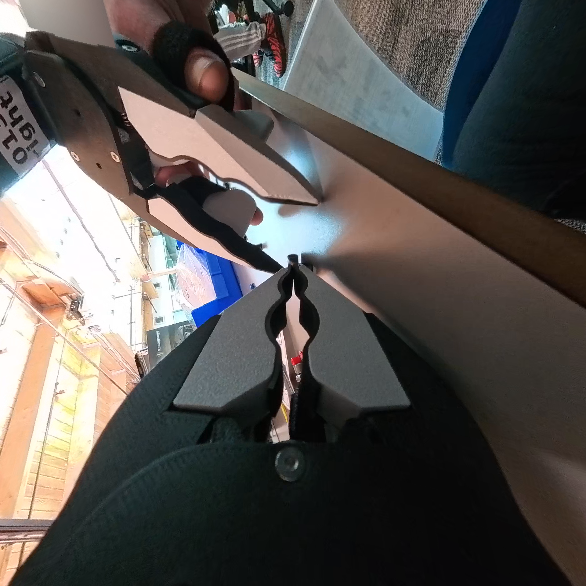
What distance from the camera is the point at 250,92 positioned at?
0.18 meters

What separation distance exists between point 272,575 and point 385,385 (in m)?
0.05

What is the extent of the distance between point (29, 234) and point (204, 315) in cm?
465.6

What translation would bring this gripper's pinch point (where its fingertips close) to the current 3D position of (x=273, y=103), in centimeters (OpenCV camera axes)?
(-1.3, -10.7, 0.7)

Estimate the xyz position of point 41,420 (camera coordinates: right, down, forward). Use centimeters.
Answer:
(-321.9, 163.6, 314.9)

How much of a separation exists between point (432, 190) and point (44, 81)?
7.34 inches

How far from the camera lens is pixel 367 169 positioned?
91mm

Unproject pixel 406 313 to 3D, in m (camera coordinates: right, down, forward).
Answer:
(0.041, 0.007, 0.090)

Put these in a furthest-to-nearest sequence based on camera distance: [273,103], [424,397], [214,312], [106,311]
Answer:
1. [106,311]
2. [214,312]
3. [273,103]
4. [424,397]

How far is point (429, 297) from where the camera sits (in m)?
0.08

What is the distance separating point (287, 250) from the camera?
191 mm

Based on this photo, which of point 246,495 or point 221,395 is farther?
point 221,395

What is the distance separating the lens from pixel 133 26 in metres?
0.12

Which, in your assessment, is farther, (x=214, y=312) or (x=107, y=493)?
(x=214, y=312)

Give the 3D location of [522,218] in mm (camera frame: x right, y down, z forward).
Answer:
(58, -19, 62)

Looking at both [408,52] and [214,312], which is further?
[408,52]

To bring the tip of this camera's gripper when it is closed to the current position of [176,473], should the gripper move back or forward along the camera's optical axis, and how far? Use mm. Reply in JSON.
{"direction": "back", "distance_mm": 104}

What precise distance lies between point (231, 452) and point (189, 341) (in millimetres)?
42

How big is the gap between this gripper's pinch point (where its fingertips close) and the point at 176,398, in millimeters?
101

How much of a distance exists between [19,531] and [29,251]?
3.37 meters

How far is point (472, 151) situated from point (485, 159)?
0.065 feet

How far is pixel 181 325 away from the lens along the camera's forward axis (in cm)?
75.5

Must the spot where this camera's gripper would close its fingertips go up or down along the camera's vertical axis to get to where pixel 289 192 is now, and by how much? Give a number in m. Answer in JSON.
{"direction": "up", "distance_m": 0.032}

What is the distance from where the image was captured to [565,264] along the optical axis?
0.05 m

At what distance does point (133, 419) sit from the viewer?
60 millimetres

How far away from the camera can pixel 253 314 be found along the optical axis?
3.74 inches

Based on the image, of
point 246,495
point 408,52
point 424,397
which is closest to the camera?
point 246,495
